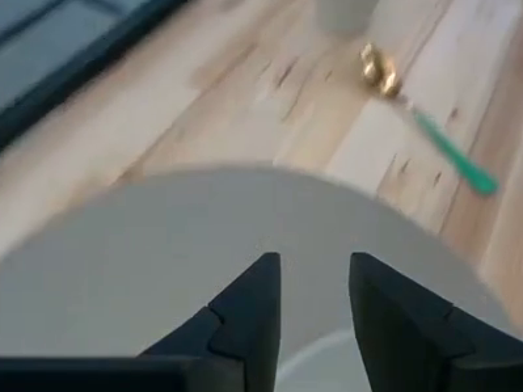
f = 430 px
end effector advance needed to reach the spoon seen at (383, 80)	0.316 m
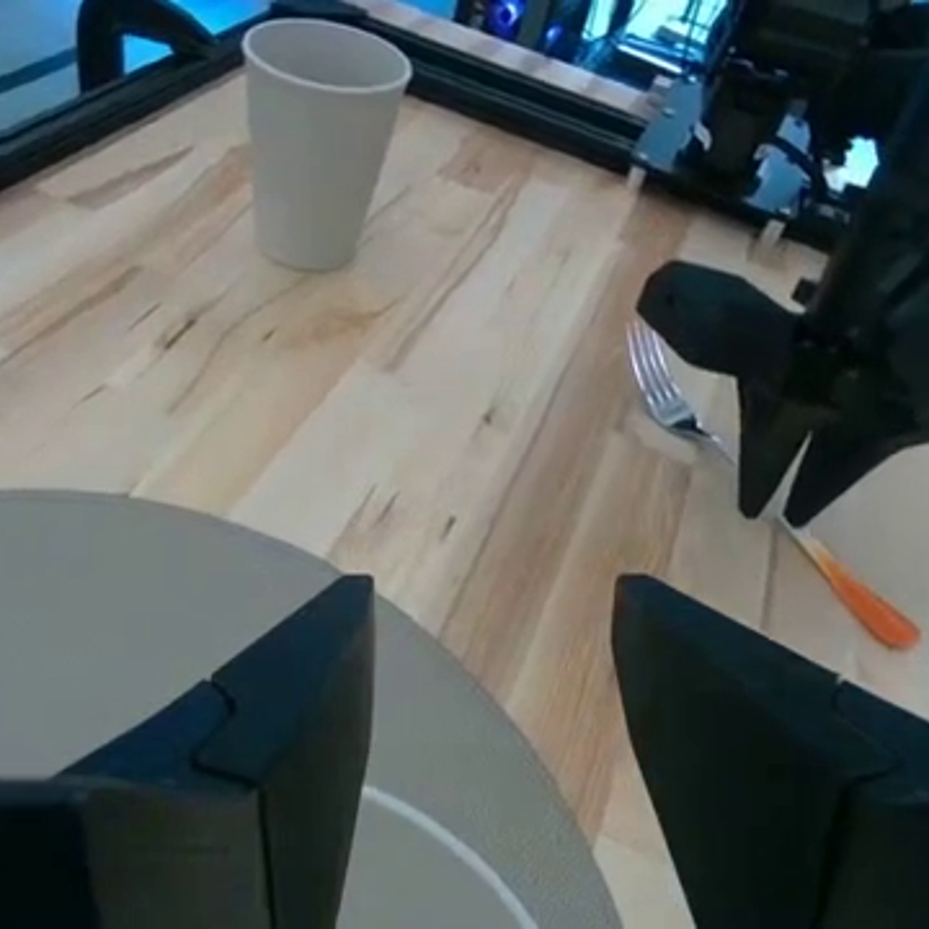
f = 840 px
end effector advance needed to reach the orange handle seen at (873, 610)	0.237 m
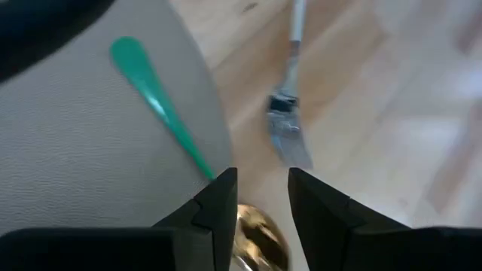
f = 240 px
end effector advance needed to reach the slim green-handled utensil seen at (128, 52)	0.052 m
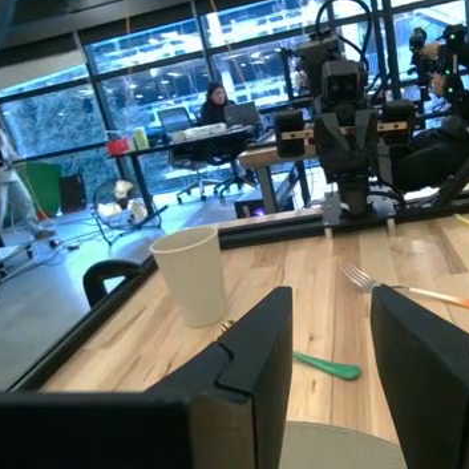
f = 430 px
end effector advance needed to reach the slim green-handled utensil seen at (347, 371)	0.234 m
